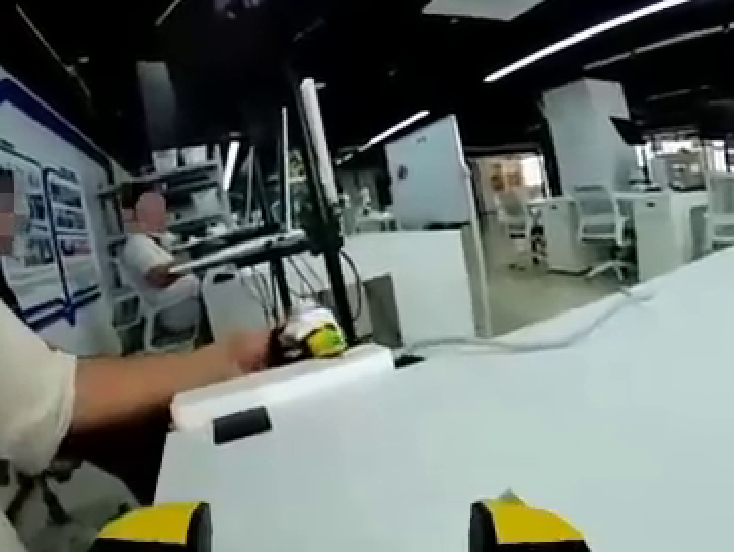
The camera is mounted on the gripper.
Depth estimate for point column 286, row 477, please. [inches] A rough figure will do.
about 10 inches
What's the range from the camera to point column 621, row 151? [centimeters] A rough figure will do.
about 510 centimeters
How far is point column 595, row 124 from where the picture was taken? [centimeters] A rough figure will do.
about 502 centimeters
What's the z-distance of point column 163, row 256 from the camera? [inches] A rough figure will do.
about 79 inches
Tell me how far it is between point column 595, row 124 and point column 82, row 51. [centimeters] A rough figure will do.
about 596 centimeters
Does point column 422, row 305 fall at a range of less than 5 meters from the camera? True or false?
true
